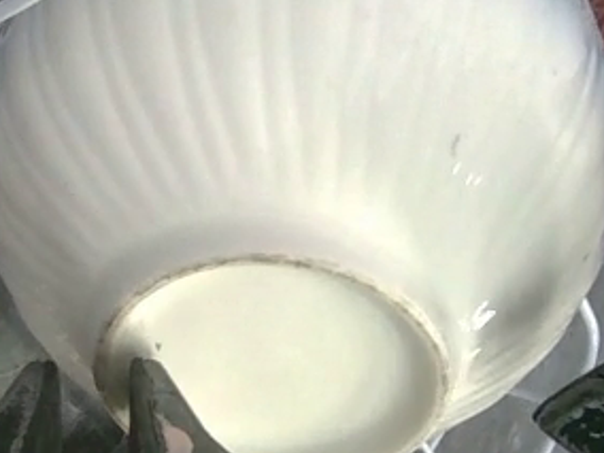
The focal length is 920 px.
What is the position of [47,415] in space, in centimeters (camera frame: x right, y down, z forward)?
(-3.3, 2.5, 11.5)

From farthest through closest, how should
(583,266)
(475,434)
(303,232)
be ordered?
1. (475,434)
2. (583,266)
3. (303,232)

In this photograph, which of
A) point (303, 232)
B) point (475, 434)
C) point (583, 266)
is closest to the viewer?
point (303, 232)

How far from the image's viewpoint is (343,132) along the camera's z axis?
130mm

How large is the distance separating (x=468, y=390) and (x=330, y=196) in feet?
0.137

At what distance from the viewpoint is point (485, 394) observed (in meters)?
0.155

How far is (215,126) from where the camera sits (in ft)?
0.419

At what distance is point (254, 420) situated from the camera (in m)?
0.146

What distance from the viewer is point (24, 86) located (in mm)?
135

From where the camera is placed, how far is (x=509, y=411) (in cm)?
37.3

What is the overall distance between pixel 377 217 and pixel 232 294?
22 mm

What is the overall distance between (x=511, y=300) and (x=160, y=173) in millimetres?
56

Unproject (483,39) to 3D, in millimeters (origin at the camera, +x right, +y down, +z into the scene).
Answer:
(24, -26, 137)

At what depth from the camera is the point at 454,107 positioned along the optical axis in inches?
5.31

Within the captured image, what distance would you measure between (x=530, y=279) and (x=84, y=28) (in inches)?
3.00

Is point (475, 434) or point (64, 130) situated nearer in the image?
point (64, 130)

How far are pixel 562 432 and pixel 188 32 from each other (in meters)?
0.075

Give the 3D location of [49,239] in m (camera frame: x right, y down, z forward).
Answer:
(-0.038, 0.002, 0.136)

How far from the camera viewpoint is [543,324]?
0.155m

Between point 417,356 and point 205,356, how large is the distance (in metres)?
0.031

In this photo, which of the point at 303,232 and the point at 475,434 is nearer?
the point at 303,232

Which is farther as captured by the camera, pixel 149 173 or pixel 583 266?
pixel 583 266

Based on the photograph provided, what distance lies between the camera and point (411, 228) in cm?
13.3
